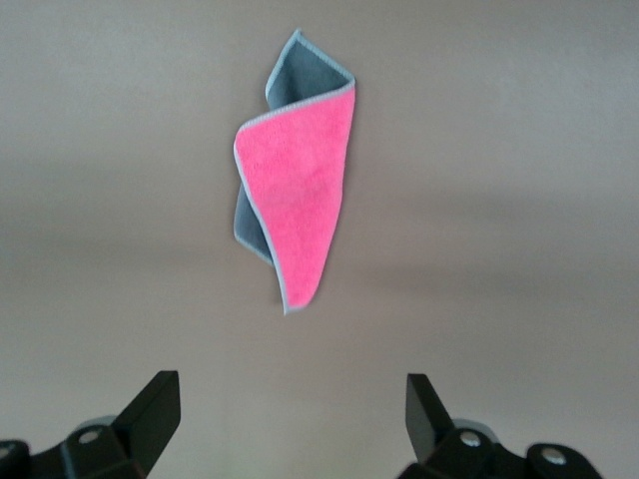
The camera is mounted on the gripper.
width of the towel in scene = 12.0 centimetres.
the towel depth (from camera) = 42.2 centimetres.
object length the towel = 26.0 centimetres.
